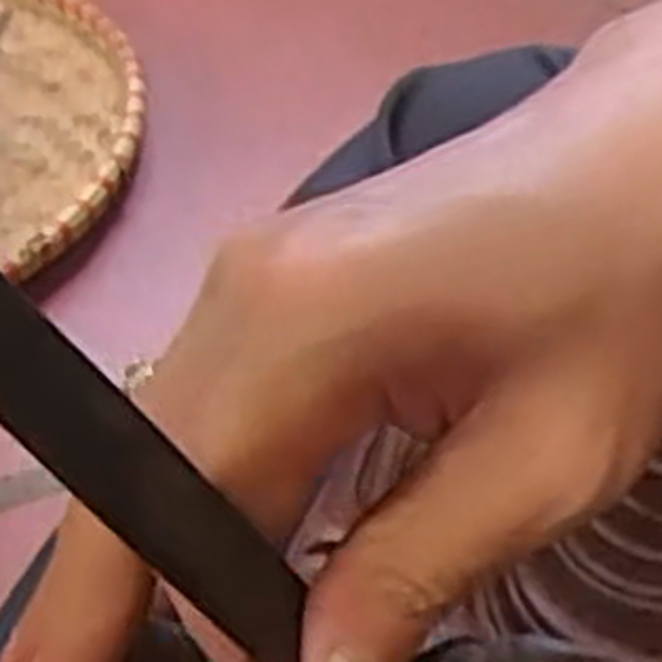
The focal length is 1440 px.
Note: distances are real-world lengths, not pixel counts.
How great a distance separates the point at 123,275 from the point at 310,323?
1.638 feet

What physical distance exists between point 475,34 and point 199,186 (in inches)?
10.02

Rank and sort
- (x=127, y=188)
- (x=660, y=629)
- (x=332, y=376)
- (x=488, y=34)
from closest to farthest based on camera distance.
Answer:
(x=332, y=376) → (x=660, y=629) → (x=127, y=188) → (x=488, y=34)

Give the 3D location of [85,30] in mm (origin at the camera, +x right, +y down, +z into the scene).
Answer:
(-150, -184, 867)

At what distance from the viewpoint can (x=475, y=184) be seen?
220mm

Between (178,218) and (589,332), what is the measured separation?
1.757ft

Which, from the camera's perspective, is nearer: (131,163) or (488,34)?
(131,163)

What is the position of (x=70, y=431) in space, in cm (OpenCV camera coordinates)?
(-3.2, 1.3, 17.9)

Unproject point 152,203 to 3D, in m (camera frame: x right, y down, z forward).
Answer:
(-0.092, -0.066, 0.741)

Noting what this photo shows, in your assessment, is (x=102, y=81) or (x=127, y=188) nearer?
(x=127, y=188)

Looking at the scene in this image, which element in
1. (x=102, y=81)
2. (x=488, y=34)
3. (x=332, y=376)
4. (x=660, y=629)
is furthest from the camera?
(x=488, y=34)

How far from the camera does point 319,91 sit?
2.774 ft

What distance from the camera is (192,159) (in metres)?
0.770

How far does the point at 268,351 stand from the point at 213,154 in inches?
22.98

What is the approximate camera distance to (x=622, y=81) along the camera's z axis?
23.9 centimetres

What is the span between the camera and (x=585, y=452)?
0.218 metres

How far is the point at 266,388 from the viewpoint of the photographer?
0.669 ft

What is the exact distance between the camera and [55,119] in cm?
81.2

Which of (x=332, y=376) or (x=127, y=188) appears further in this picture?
(x=127, y=188)

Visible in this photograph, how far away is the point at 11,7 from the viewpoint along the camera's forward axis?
0.900 m

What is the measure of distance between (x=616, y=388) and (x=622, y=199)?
0.028 m

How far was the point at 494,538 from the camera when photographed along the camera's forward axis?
219mm

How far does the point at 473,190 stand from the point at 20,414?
81 mm
